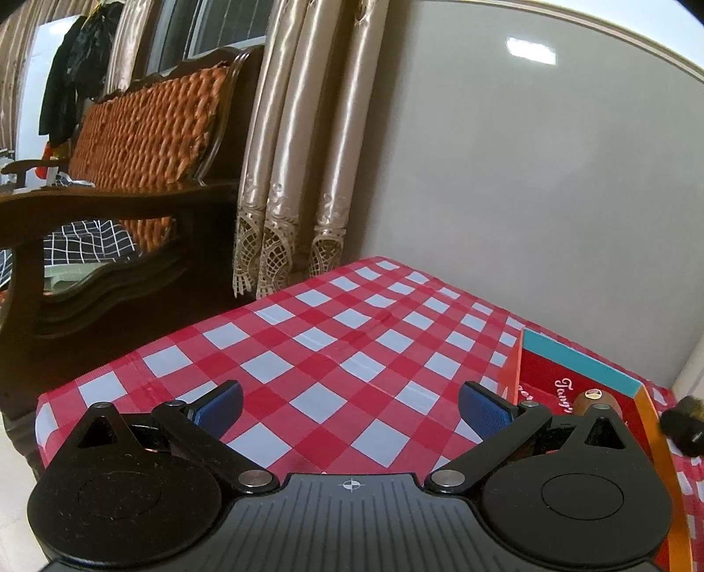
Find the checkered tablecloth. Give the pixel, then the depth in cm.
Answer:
[308, 343], 29.2 cm

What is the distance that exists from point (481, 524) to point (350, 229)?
0.613 metres

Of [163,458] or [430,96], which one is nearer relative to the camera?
[163,458]

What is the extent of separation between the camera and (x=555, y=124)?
37.2 centimetres

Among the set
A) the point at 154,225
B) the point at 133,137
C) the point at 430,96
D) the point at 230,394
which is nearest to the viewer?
the point at 230,394

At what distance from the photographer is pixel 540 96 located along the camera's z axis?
368 millimetres

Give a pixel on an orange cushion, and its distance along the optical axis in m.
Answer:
[145,132], 0.692 m

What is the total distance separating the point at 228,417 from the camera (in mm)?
114

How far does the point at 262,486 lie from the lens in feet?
0.193

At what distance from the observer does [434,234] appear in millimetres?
541

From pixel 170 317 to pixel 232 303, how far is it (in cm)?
13.8

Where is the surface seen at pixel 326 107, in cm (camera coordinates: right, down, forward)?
(-4.0, -32.8, 47.7)

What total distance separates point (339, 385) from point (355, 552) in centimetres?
21.2

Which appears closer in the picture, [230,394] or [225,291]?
[230,394]

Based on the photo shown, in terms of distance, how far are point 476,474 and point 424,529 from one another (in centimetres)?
2.1

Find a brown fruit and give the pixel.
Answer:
[592,401]

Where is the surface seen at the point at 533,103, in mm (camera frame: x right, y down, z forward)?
(281, -311, 380)

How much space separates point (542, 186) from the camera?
41.6cm

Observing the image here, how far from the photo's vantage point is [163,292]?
0.565m

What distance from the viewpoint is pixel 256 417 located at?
0.205 meters
